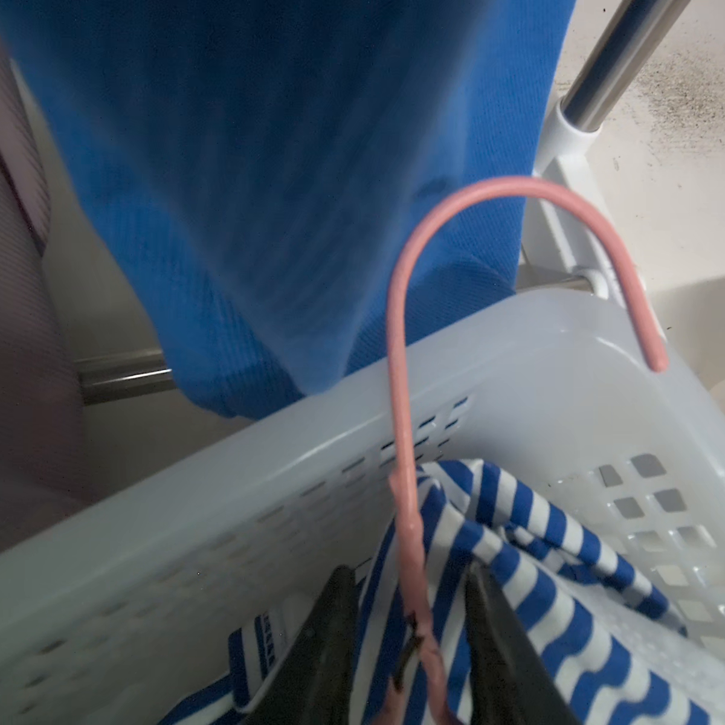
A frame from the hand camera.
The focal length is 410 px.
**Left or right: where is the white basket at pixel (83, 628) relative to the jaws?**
Going by the photo, left.

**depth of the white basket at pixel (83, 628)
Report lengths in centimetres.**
About 7.9 centimeters.

